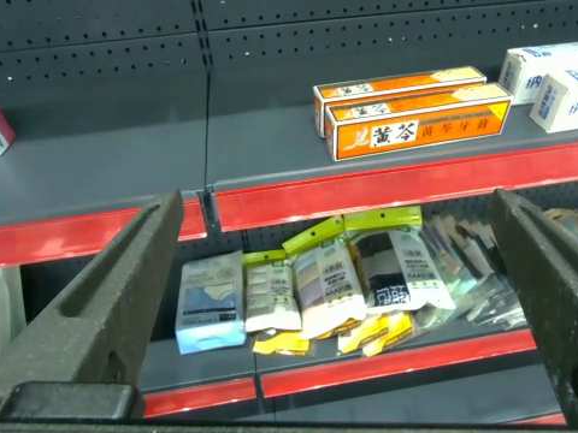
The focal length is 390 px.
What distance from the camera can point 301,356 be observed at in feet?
2.525

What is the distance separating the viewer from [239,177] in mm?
407

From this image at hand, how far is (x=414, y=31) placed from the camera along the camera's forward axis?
0.619 metres

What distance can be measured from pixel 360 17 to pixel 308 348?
0.595 m

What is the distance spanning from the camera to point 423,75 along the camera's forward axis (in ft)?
1.503

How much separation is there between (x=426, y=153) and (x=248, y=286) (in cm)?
50.9

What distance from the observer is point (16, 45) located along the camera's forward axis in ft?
1.791

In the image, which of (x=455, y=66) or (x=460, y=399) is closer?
(x=455, y=66)

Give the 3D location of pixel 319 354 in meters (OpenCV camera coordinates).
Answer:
(0.062, 0.271, 0.774)

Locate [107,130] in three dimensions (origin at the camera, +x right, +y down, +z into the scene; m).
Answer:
(-0.220, -0.105, 0.490)

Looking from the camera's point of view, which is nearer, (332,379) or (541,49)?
(541,49)

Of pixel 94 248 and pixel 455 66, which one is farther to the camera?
pixel 455 66

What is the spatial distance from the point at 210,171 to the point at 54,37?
33.4 centimetres

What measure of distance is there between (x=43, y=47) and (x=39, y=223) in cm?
30.7

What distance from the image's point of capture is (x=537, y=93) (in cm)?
45.4

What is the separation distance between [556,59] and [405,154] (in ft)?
0.719

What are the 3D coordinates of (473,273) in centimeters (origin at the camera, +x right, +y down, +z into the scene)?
(43.7, 13.5, 91.2)

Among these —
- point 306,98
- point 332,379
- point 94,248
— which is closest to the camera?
point 94,248

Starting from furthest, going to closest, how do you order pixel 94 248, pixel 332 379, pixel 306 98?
pixel 332 379 → pixel 306 98 → pixel 94 248

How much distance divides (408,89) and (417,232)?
48.2 centimetres

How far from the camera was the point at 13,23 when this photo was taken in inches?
20.82

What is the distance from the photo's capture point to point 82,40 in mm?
553

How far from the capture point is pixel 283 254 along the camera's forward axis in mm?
864
